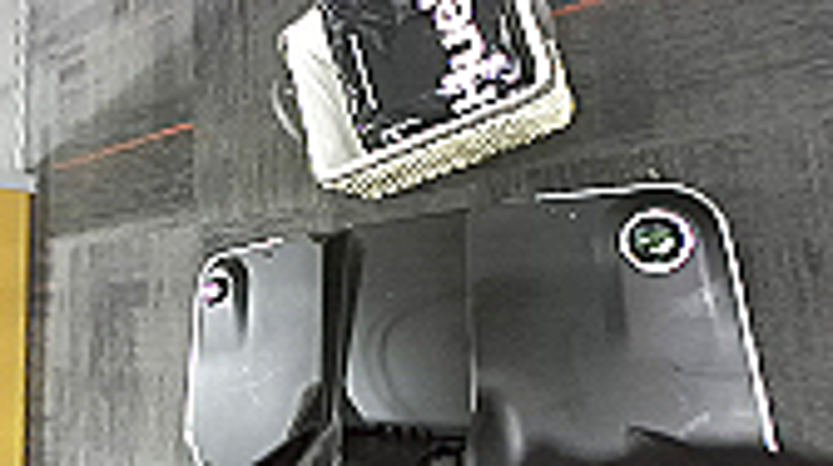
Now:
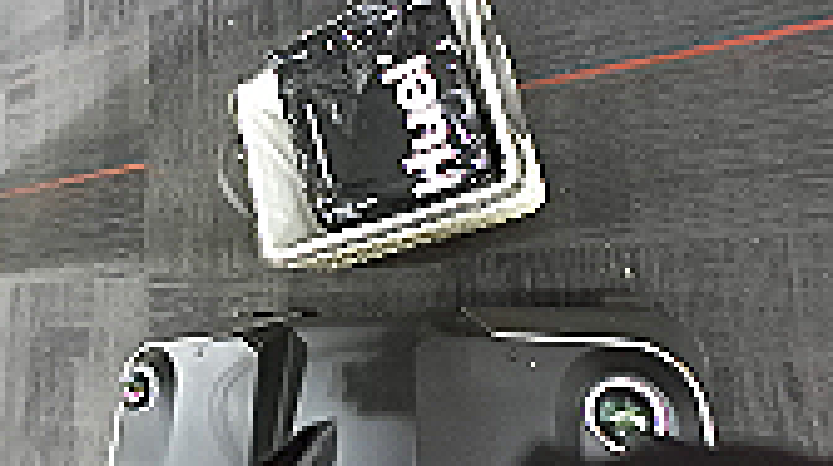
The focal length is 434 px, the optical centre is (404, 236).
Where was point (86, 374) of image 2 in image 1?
[146, 321]
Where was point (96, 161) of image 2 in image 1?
[146, 126]
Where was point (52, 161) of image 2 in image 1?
[103, 131]
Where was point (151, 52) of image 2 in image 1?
[193, 19]
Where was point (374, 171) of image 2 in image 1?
[415, 92]
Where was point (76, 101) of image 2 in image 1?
[125, 73]
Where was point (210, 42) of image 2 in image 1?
[249, 3]
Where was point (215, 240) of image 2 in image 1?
[261, 187]
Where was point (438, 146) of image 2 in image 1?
[474, 62]
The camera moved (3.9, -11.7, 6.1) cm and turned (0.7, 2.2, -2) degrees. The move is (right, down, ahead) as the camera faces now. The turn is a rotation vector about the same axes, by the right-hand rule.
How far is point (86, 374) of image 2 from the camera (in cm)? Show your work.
Match in image 1: (146, 321)
Lens distortion: small
Without the rotation = (146, 321) rotated by (-0.7, -2.2, 2) degrees = (119, 319)
Disparity in y = 319 - 374 = -55 px
Pixels from centre = 319 - 236 = 83 px
Depth = (focal length · move down - pixels from centre · move ahead) / disparity = (434 · (-11.7) - 83 · 6.1) / (-55) = (-5077.8 - 506.3) / (-55) = -5584.1 / (-55) = 101.5 cm
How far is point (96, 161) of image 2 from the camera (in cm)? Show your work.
Match in image 1: (146, 126)
Lens distortion: small
Without the rotation = (146, 126) rotated by (-0.7, -2.2, 2) degrees = (128, 120)
Disparity in y = 120 - 161 = -41 px
Pixels from centre = 120 - 236 = -116 px
Depth = (focal length · move down - pixels from centre · move ahead) / disparity = (434 · (-11.7) - (-116) · 6.1) / (-41) = (-5077.8 - (-707.6)) / (-41) = -4370.2 / (-41) = 106.6 cm
